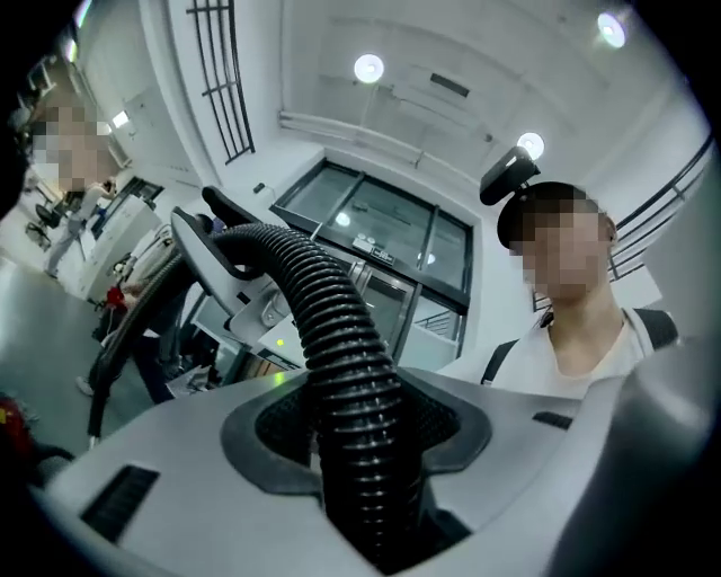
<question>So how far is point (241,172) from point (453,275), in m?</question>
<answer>about 4.171 m</answer>
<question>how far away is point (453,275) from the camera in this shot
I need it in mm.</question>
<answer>about 2785 mm</answer>
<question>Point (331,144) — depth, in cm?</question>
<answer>about 298.7 cm</answer>
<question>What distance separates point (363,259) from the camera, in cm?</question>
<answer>about 244.6 cm</answer>
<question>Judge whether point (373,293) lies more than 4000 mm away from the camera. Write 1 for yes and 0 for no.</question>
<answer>0</answer>
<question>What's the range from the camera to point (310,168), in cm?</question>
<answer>about 291.2 cm</answer>
